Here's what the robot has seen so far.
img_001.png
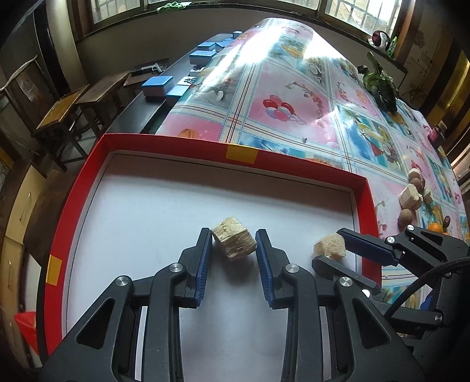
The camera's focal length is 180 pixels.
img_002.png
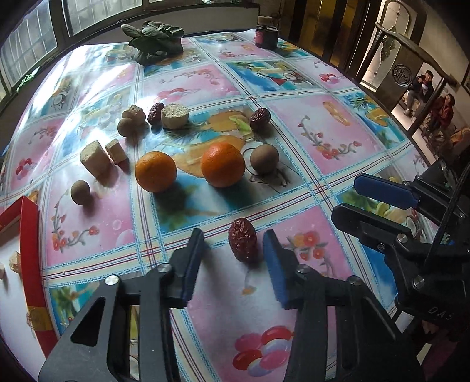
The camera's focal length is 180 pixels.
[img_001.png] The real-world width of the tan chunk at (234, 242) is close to 21 mm.
